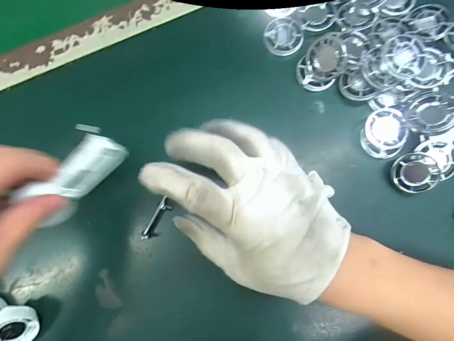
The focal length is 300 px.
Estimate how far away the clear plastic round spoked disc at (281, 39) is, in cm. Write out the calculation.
Edges: (263, 37), (303, 36)
Real span ≈ 4.1 cm
Span in pixels = √((303 - 263)² + (37 - 36)²) = 40 px
Distance = focal length · real span / span in pixels = 300 · 4.1 / 40 = 30.8 cm
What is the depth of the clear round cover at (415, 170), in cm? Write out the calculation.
Edges: (389, 173), (441, 173)
Real span ≈ 4.7 cm
Span in pixels = 441 - 389 = 52 px
Distance = focal length · real span / span in pixels = 300 · 4.7 / 52 = 27.1 cm
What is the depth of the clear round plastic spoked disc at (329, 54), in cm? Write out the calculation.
Edges: (326, 34), (326, 80)
Real span ≈ 4.3 cm
Span in pixels = 80 - 34 = 46 px
Distance = focal length · real span / span in pixels = 300 · 4.3 / 46 = 28.0 cm
